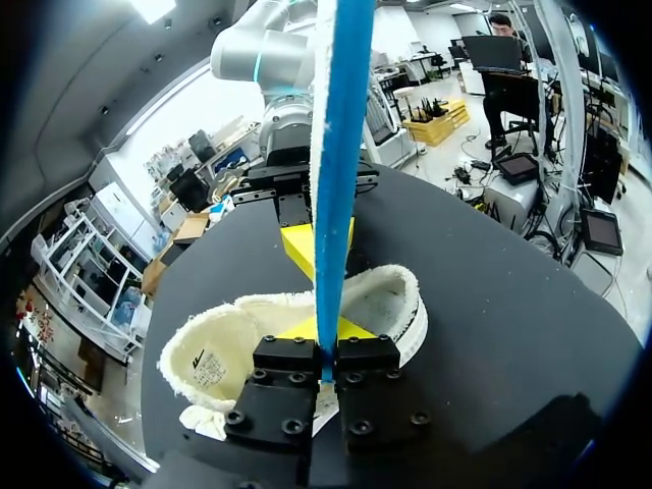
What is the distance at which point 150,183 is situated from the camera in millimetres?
3286

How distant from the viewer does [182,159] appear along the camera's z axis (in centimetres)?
348.3

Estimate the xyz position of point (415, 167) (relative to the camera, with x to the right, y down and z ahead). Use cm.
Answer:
(75.4, -61.9, 168.8)

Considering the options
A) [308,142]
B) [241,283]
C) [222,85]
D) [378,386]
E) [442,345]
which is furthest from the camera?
[222,85]

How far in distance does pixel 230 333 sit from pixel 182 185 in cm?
364.2

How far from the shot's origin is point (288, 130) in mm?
210

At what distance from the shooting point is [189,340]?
3.82 inches

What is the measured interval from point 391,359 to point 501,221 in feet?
3.46

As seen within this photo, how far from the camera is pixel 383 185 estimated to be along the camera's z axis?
1.098ft

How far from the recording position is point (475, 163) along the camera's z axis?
1.35 m

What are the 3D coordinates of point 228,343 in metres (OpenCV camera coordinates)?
(-0.068, 0.072, 0.123)

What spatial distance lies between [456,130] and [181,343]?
103.50 inches

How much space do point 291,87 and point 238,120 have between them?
14.206 ft

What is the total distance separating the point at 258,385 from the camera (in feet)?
0.20

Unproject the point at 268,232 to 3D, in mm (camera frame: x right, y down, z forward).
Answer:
(-111, -12, 392)

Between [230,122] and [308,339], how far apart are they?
14.995 feet

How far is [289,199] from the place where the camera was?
16.7cm

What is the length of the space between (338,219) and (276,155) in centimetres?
15.6

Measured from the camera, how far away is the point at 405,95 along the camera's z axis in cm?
240.8

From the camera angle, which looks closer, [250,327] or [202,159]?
[250,327]

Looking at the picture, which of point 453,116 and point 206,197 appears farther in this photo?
point 206,197

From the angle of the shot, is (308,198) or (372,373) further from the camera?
(308,198)

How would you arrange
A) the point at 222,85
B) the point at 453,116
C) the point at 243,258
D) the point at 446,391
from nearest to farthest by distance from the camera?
the point at 446,391 < the point at 243,258 < the point at 453,116 < the point at 222,85
